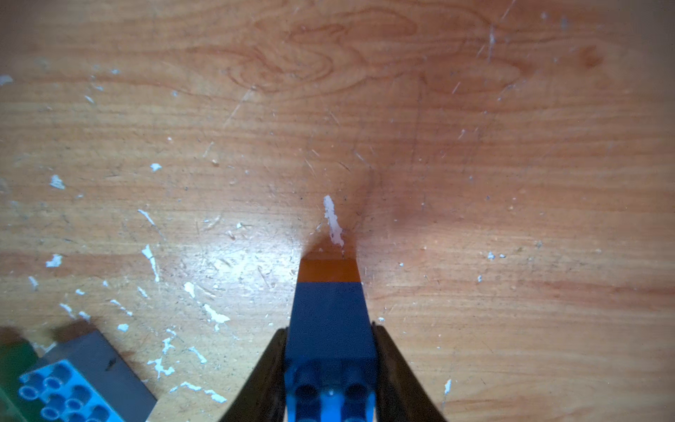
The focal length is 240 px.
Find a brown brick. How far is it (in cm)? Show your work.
Pixel: (327, 270)
Edge pixels: (298, 270), (358, 270)
Size in the image = 358 − 298 = 60 px
Actual size ≈ 3.1 cm
Distance = focal length × actual size / size in the image = 240 × 3.1 / 60 = 12.4 cm
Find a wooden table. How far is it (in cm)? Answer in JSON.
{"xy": [474, 146], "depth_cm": 11.4}
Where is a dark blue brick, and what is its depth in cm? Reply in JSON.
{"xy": [329, 314], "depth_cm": 9.6}
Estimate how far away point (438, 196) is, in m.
0.12
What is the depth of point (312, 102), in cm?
10.7
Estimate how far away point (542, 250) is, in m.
0.13
